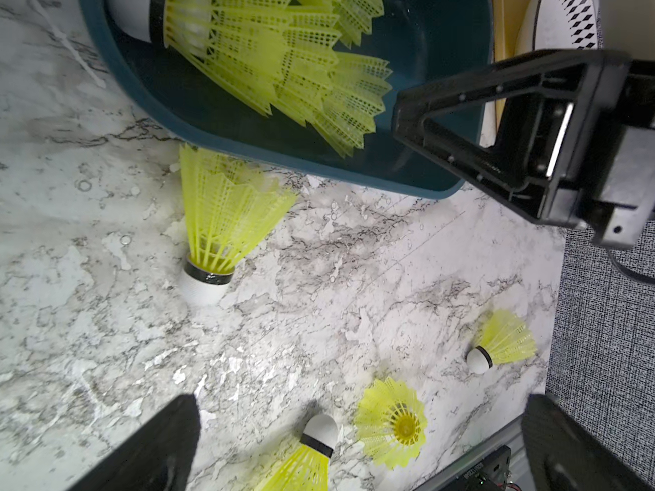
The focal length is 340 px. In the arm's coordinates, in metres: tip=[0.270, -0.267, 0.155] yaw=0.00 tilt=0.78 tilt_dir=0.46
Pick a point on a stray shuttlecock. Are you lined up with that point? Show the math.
Stray shuttlecock: pixel (296, 488)
Where the gripper would land if lowered straight down: (210, 294)
Offset right in the image ~ 0.046 m
Offset up in the image ~ -0.137 m
Image right, in the arm's axes = (cos(yaw), sin(yaw)) = (cos(0.00), sin(0.00)) = (1.000, 0.000)
Image up, in the arm's axes = (-sin(yaw), cos(yaw)) = (0.000, 1.000)
Move = offset right * image right + offset up * image up = 0.046 * (1.000, 0.000) + (-0.137) * (0.000, 1.000) = (0.046, -0.137) m
Goal = tip + move = (0.270, -0.267) + (0.046, -0.137) = (0.316, -0.404) m
Distance to move = sqrt(0.046**2 + (-0.137)**2) = 0.145 m
Lined up (within 0.02 m)? 0.145 >= 0.02, so no
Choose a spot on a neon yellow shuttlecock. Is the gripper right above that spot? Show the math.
Neon yellow shuttlecock: pixel (223, 23)
Where the gripper would land if lowered straight down: (210, 294)
Offset right in the image ~ 0.009 m
Offset up in the image ~ 0.127 m
Image right, in the arm's axes = (cos(yaw), sin(yaw)) = (cos(0.00), sin(0.00)) = (1.000, 0.000)
Image up, in the arm's axes = (-sin(yaw), cos(yaw)) = (0.000, 1.000)
Move = offset right * image right + offset up * image up = 0.009 * (1.000, 0.000) + 0.127 * (0.000, 1.000) = (0.009, 0.127) m
Goal = tip + move = (0.270, -0.267) + (0.009, 0.127) = (0.279, -0.140) m
Distance to move = sqrt(0.009**2 + 0.127**2) = 0.127 m
Lined up (within 0.02 m)? 0.127 >= 0.02, so no
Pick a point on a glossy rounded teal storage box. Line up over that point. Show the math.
Glossy rounded teal storage box: pixel (433, 29)
Where the gripper would land if lowered straight down: (210, 294)
Offset right in the image ~ 0.188 m
Offset up in the image ~ 0.169 m
Image right, in the arm's axes = (cos(yaw), sin(yaw)) = (cos(0.00), sin(0.00)) = (1.000, 0.000)
Image up, in the arm's axes = (-sin(yaw), cos(yaw)) = (0.000, 1.000)
Move = offset right * image right + offset up * image up = 0.188 * (1.000, 0.000) + 0.169 * (0.000, 1.000) = (0.188, 0.169) m
Goal = tip + move = (0.270, -0.267) + (0.188, 0.169) = (0.458, -0.098) m
Distance to move = sqrt(0.188**2 + 0.169**2) = 0.253 m
Already lined up (within 0.02 m)? 0.253 >= 0.02, so no
